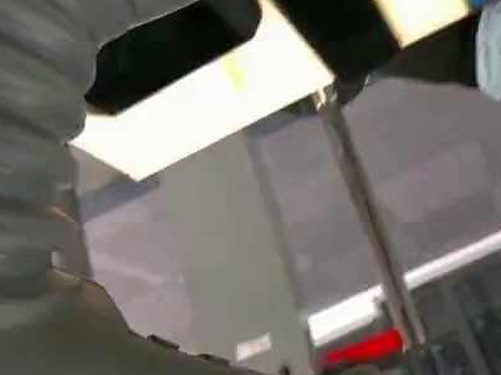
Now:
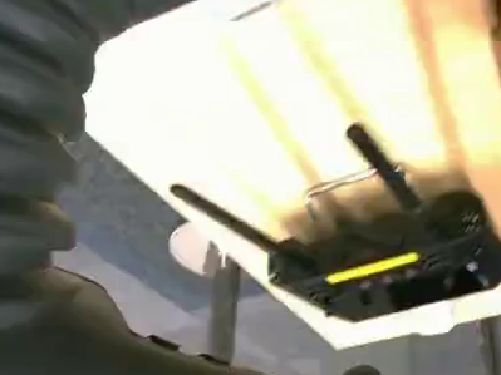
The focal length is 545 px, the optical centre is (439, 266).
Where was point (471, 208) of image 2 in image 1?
out of view
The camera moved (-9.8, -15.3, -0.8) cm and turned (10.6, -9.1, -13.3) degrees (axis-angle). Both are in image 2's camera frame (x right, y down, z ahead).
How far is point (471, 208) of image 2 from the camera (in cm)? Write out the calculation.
In image 1: out of view, so can't triangulate
Depth ≈ 41.9 cm
